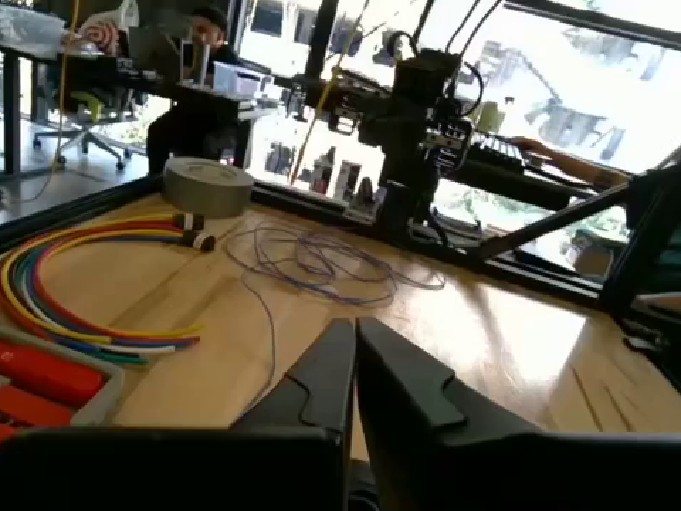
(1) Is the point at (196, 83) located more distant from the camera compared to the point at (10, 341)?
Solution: yes
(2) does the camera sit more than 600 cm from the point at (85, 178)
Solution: no
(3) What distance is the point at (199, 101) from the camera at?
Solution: 209 cm
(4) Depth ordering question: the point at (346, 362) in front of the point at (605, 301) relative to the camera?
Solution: yes
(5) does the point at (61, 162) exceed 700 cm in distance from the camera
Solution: no
